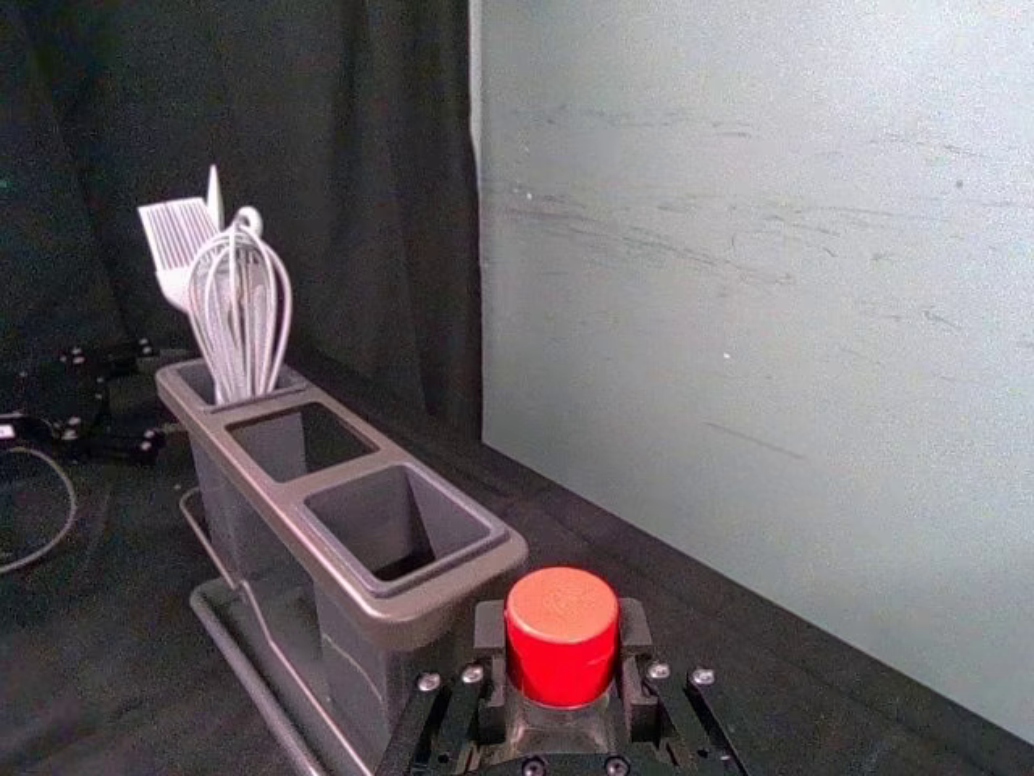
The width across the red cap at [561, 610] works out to 23 mm.
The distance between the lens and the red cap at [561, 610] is 137 mm.
